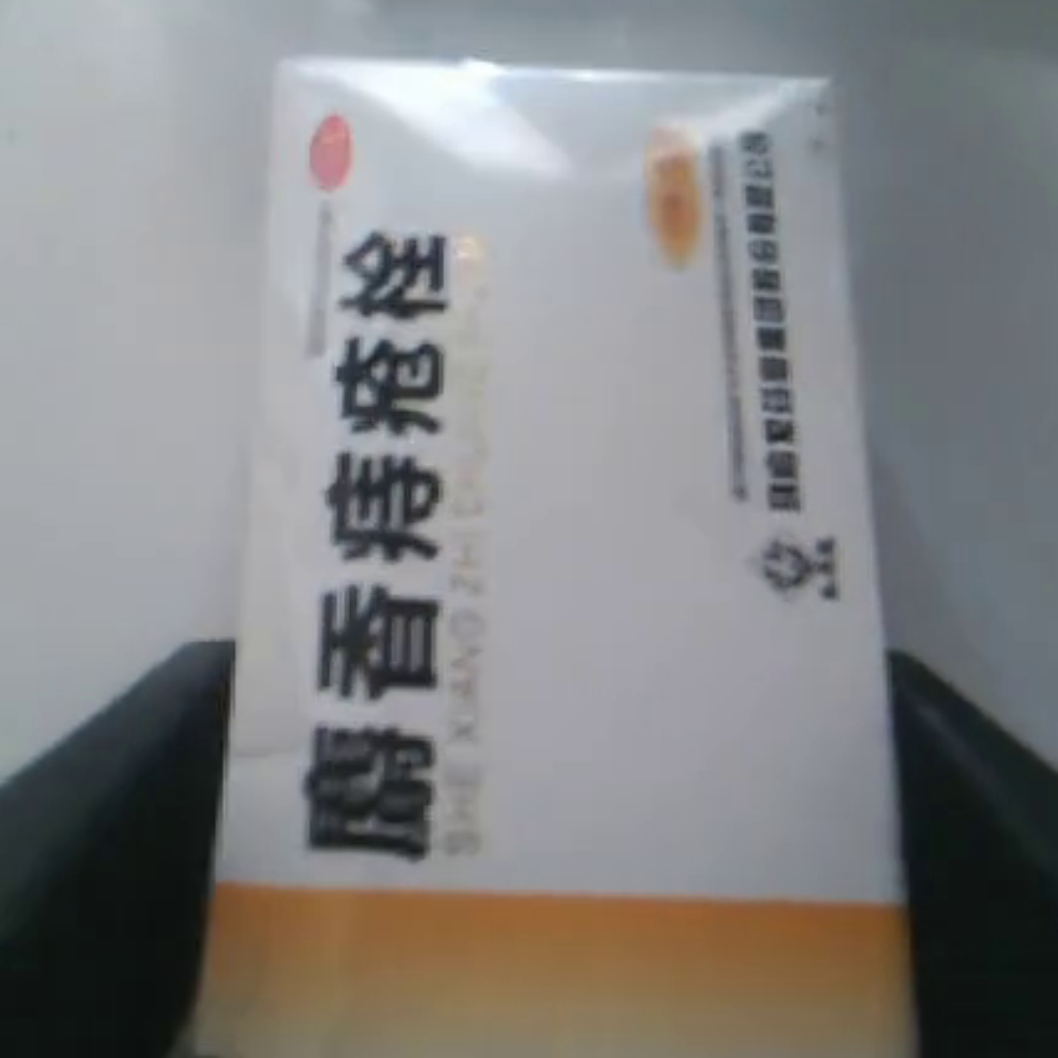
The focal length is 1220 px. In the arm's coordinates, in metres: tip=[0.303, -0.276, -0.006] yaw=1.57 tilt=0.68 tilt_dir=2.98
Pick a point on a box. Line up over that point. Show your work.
Box: pixel (553, 486)
Going straight down, the gripper lands at: (564, 733)
Gap right in the image ≈ -0.004 m
Gap up in the image ≈ 0.018 m
Image right, in the arm's axes = (cos(yaw), sin(yaw)) = (cos(1.57), sin(1.57)) = (0.001, 1.000)
Image up, in the arm's axes = (-sin(yaw), cos(yaw)) = (-1.000, 0.001)
Move = gap right × image right + gap up × image up = -0.004 × (0.001, 1.000) + 0.018 × (-1.000, 0.001) = (-0.018, -0.004) m
Target = tip + move = (0.303, -0.276) + (-0.018, -0.004) = (0.285, -0.280) m
Distance to move = √((-0.018)² + (-0.004)²) = 0.018 m
Lined up before moving (within 0.02 m)? 0.018 < 0.02, so yes
